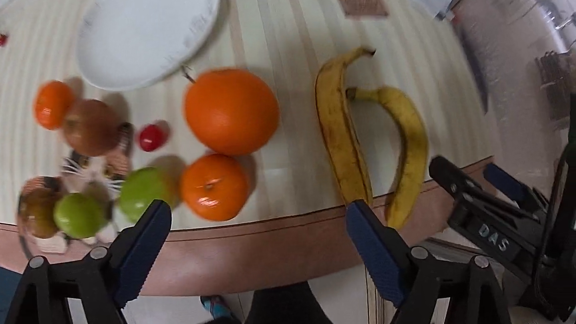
Query: Which vertical rule-of-thirds line is the brown fruit located at 89,126 nearer to: right or left?
Result: Left.
Query: With left and right reversed by mistake, which of the brown fruit located at 89,126 or the smaller orange located at 214,186 would be picked as 'the one on the left'?
Result: The smaller orange.
Query: To hold on to the green fruit located at 78,216 for as long as possible while panning, which way should the camera go, left or right?
Result: Left.
Query: A tight bounding box around the green fruit located at 78,216 must grow to also include the smaller orange located at 214,186. Which side edge has to be pushed outward, the right or left one?
Result: Right.
